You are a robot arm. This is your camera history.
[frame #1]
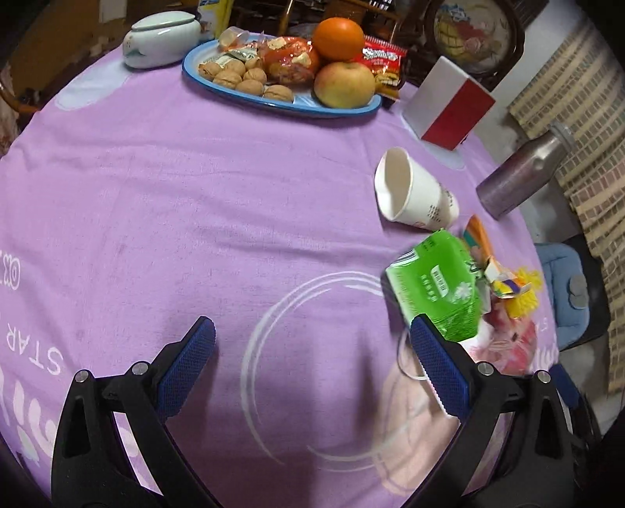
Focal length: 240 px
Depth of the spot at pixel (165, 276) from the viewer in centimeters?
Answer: 13.2 centimeters.
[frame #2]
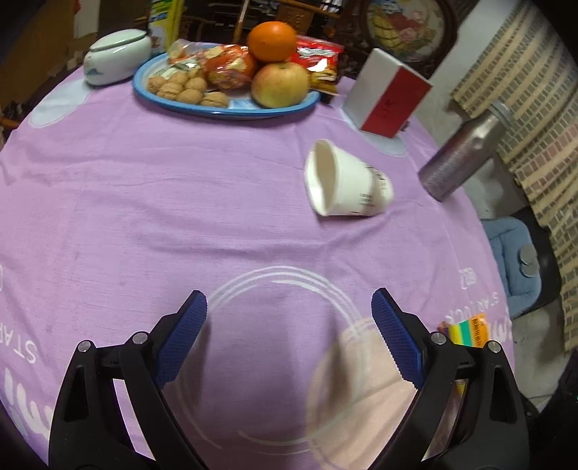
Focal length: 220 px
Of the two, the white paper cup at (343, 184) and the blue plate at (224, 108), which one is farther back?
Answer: The blue plate.
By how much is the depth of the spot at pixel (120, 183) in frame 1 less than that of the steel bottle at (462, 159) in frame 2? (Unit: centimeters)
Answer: 10.1 centimeters.
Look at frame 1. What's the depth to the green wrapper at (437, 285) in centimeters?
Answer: 15.1 centimeters.
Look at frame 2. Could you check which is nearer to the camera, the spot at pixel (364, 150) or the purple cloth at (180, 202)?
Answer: The purple cloth at (180, 202).
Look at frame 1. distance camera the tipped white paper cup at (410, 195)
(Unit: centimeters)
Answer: 18.3 centimeters.
